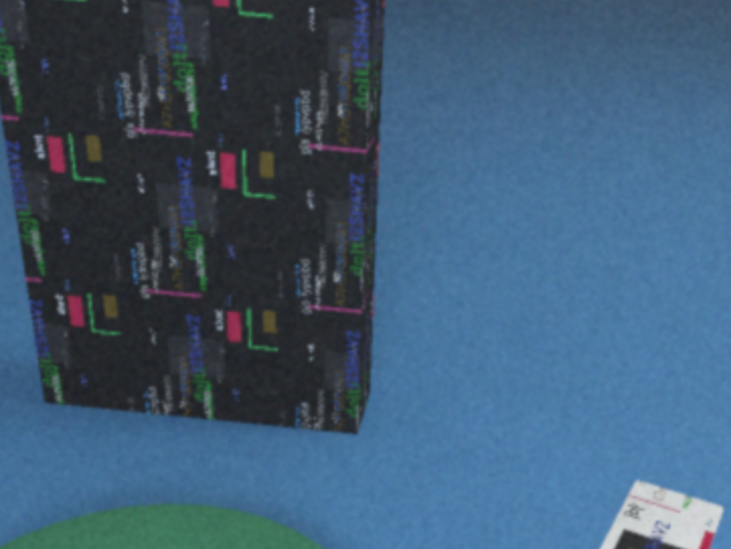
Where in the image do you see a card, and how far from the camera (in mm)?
[661, 537], 506 mm

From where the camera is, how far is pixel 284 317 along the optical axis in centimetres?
57.2

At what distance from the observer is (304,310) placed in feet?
1.865

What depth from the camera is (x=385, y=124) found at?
4.288 feet

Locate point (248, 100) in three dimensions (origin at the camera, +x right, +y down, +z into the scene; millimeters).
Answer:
(-62, -93, 524)

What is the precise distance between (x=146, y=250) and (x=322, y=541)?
0.200 meters

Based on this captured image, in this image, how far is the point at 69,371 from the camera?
2.005 feet

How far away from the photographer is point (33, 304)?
59.6 cm

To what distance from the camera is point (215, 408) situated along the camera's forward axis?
0.605 metres

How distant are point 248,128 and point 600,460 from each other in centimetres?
29.2

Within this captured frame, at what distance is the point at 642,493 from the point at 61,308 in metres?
0.370

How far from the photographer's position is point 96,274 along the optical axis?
58.1 centimetres

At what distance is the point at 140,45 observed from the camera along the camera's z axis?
52.2 centimetres

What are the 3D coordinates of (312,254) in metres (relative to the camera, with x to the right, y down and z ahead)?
(-0.030, -0.011, 0.553)
